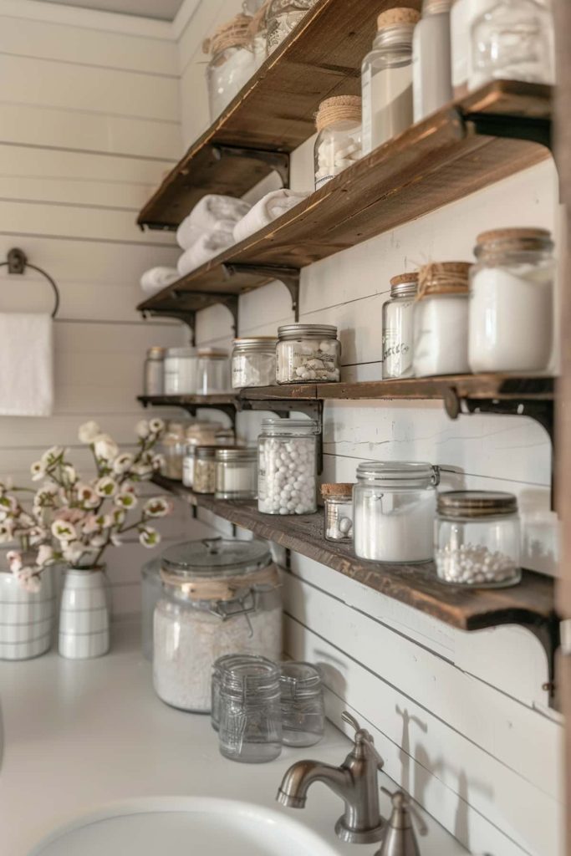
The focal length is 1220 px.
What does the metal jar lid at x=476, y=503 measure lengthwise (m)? Around 0.09 m.
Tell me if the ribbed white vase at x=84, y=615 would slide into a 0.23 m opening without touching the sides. Yes.
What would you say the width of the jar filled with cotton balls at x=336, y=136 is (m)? Around 0.06 m.
